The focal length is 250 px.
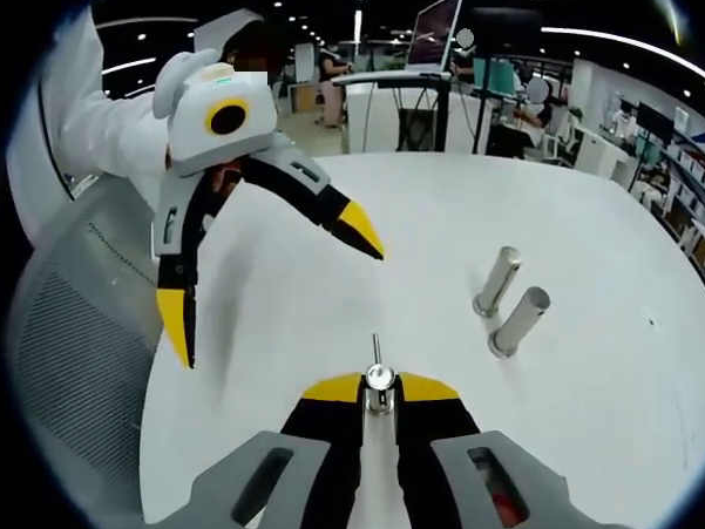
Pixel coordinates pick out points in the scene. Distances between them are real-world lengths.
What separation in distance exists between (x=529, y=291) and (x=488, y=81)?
174.0 centimetres

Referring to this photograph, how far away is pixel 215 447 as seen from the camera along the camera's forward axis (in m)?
0.123

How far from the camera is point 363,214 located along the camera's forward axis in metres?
0.187

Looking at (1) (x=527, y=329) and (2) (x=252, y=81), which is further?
(1) (x=527, y=329)

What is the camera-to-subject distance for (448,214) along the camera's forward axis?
304 mm

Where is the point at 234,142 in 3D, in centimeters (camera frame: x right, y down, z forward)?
(-7.8, -7.9, 13.6)

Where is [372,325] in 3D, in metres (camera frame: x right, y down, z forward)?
(0.016, 0.049, 0.196)

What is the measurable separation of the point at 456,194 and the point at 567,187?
33.2cm

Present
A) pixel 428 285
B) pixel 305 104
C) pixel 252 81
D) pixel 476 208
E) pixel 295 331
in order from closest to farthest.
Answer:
pixel 252 81
pixel 295 331
pixel 428 285
pixel 476 208
pixel 305 104

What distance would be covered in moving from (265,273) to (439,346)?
0.582 ft

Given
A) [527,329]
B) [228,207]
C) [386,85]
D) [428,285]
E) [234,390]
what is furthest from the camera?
[386,85]

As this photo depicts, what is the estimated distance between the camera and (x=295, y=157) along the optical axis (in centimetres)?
18.0

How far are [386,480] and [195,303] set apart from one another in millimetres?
165

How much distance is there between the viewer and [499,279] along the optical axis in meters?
0.167

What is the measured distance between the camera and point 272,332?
7.72 inches

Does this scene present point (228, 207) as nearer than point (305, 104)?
Yes

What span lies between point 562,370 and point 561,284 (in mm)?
109

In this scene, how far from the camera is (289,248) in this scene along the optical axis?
273 mm

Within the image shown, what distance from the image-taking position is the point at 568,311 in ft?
0.592

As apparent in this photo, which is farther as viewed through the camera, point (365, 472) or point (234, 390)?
point (234, 390)

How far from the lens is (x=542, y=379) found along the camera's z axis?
0.141 meters

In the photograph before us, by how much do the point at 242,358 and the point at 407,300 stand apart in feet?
0.485

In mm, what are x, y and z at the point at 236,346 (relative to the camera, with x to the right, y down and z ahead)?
(-98, 68, 186)
